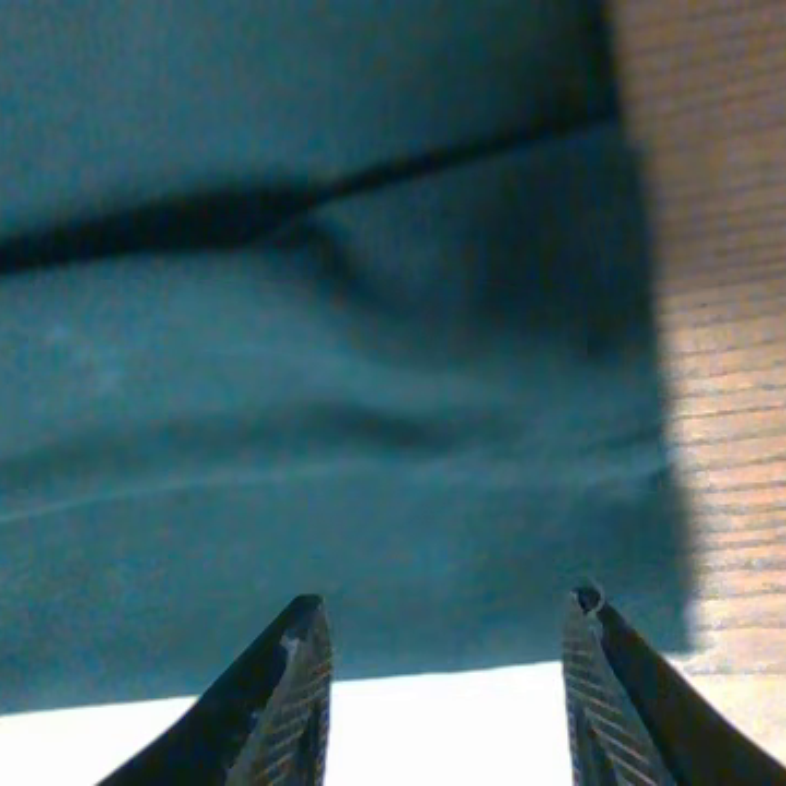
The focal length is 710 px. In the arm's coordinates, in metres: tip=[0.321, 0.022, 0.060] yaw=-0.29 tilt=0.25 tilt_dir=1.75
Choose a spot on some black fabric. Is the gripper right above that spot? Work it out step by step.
Black fabric: at (201, 337)
Going straight down, the gripper lands at: (478, 477)
Offset right in the image ~ -0.063 m
Offset up in the image ~ 0.032 m
Image right, in the arm's axes = (cos(yaw), sin(yaw)) = (cos(-0.29), sin(-0.29)) = (0.958, -0.286)
Image up, in the arm's axes = (-sin(yaw), cos(yaw)) = (0.286, 0.958)
Move = offset right * image right + offset up * image up = -0.063 * (0.958, -0.286) + 0.032 * (0.286, 0.958) = (-0.051, 0.049) m
Target = tip + move = (0.321, 0.022) + (-0.051, 0.049) = (0.270, 0.071) m
Distance to move = sqrt((-0.051)**2 + 0.049**2) = 0.071 m
Lined up (within 0.02 m)? 0.071 >= 0.02, so no
